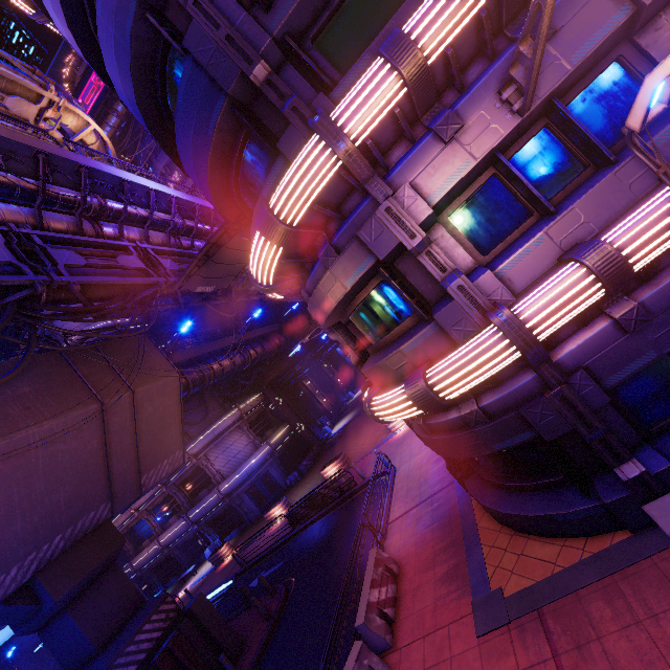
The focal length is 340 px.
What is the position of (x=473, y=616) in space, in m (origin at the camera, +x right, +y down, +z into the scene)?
(2.97, 6.03, 7.18)

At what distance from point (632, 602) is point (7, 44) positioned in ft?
403

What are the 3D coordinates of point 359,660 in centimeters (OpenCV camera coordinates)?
(55, 721, 743)

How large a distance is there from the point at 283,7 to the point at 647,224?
7.57 meters

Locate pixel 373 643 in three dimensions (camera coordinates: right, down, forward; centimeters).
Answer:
(93, 754, 819)

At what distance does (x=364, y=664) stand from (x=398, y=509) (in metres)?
6.23

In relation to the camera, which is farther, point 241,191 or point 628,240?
point 241,191

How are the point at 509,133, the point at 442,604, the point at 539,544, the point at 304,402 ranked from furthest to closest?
1. the point at 304,402
2. the point at 442,604
3. the point at 539,544
4. the point at 509,133

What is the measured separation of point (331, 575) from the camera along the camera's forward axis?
13.4m

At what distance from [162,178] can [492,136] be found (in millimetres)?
18918

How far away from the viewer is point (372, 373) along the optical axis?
28.7 ft

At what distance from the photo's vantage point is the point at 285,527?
22.5 m

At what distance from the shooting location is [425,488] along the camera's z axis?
43.2 ft

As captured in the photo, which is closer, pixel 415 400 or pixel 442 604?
pixel 415 400

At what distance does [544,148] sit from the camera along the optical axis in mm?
6422

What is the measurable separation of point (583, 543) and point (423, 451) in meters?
9.51

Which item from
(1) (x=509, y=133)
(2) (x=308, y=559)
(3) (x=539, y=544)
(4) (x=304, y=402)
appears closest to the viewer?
(1) (x=509, y=133)

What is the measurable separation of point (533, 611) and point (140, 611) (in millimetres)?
13590

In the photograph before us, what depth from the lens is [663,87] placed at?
389 centimetres

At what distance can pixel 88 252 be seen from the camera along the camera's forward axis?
44.4ft

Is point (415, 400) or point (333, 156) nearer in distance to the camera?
point (333, 156)

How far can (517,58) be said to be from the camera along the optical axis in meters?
5.04

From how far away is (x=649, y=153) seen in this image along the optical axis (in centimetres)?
463
